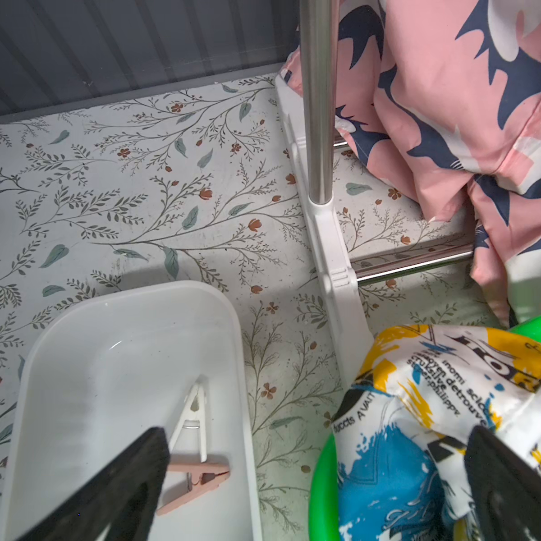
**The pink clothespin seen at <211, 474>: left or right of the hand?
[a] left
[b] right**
a

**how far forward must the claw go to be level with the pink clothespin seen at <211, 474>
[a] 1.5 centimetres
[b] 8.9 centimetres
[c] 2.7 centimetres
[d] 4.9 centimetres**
b

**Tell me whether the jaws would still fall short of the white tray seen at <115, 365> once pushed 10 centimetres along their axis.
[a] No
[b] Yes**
b

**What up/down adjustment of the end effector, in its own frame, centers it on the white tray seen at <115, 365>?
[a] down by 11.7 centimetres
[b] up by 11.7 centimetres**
a

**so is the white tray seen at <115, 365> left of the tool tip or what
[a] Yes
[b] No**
a

